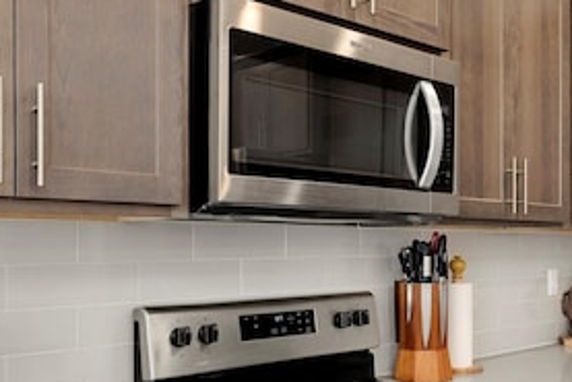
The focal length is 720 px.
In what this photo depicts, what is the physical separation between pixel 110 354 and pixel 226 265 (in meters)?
0.37

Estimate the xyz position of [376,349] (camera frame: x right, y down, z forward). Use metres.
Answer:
(0.28, 0.50, 2.18)

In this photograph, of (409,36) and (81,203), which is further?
(409,36)

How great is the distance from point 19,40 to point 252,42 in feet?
1.39

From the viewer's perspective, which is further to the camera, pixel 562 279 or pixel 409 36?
pixel 562 279

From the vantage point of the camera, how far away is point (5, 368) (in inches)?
60.2

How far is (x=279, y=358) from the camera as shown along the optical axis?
1.85 meters

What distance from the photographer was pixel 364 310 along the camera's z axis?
6.81 feet

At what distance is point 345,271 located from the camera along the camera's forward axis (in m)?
2.15

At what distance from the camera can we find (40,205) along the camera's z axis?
4.31 ft

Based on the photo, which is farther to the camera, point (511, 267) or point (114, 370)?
point (511, 267)

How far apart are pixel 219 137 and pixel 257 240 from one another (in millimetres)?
585

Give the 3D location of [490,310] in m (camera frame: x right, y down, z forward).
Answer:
(0.76, 0.44, 2.56)

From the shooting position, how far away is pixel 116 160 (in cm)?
138

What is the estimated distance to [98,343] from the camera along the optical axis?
165 cm

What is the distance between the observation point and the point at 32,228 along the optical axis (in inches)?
62.6

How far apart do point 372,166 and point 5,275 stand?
825mm

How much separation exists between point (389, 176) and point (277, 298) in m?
0.48

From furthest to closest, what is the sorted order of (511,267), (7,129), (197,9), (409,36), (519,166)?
(511,267), (519,166), (409,36), (197,9), (7,129)

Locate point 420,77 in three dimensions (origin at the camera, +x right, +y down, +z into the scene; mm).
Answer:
(334, -278, 1771)

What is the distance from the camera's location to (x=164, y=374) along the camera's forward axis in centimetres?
165

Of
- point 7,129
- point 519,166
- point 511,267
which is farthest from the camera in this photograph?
point 511,267

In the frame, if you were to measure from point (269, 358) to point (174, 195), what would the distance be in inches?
23.3
